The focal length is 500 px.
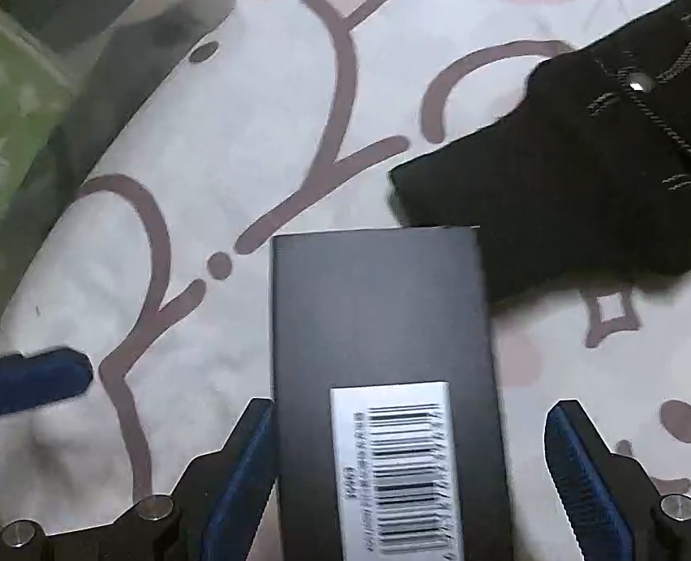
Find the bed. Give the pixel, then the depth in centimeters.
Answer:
(218, 177), 24.1 centimeters

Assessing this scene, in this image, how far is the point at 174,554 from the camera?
0.069 m

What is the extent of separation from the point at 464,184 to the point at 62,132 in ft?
0.702

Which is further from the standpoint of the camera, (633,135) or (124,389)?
(124,389)

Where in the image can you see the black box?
(388,437)

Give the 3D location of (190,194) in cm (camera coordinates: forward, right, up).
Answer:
(24.1, -7.8, 4.2)

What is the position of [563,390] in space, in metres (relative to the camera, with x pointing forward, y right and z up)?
(0.173, 0.081, -0.042)

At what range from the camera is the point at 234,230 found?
22.8 centimetres

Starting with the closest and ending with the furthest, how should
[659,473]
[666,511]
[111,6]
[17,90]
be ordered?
[666,511]
[659,473]
[17,90]
[111,6]

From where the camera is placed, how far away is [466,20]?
0.245m

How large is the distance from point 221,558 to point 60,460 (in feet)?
0.604

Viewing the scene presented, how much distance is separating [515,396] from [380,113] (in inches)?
5.68

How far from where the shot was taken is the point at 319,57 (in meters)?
0.256

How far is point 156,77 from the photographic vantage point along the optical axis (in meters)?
0.278

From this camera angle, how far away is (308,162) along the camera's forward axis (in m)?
0.232

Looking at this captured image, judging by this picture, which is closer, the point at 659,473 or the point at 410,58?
the point at 659,473

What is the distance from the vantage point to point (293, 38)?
26.7 centimetres

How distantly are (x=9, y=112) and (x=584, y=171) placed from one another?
257 mm

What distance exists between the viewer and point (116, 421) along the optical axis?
0.207m
